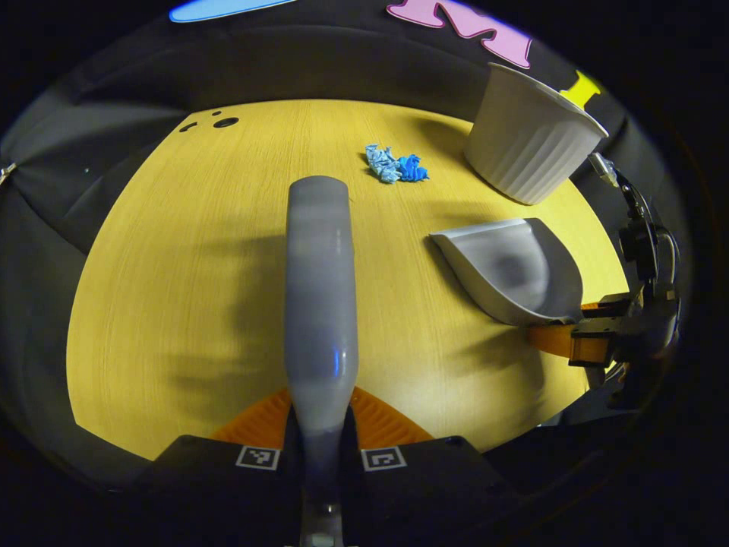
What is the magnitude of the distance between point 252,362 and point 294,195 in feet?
0.487

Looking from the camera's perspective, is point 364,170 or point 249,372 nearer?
point 249,372

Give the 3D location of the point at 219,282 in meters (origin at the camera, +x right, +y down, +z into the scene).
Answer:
(-0.134, 0.009, 0.196)

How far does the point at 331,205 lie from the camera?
13.3 centimetres

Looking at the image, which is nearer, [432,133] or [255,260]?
[255,260]

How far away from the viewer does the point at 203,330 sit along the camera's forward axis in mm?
171

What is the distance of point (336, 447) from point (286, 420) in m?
0.029

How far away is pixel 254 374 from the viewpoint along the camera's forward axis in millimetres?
165

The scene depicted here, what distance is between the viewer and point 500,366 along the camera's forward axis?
0.694 ft

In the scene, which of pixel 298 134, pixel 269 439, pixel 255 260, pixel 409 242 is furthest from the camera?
pixel 298 134

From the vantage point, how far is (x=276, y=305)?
19.7 centimetres

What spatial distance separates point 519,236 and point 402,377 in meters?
0.270

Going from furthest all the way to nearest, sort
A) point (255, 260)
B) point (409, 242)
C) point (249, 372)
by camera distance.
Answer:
point (409, 242) → point (255, 260) → point (249, 372)

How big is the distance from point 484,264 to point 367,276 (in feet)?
0.467

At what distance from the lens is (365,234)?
0.258 metres

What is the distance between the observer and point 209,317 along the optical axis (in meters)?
0.177

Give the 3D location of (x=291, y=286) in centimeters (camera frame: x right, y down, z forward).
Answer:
(-3.5, 0.7, 11.3)

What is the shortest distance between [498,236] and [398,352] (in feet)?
0.713

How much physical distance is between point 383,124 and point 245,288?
425 millimetres

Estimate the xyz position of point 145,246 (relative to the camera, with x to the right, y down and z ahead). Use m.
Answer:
(-0.248, -0.038, 0.193)

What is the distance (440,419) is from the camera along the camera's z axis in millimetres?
177

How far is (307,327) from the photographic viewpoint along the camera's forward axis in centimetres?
10.5
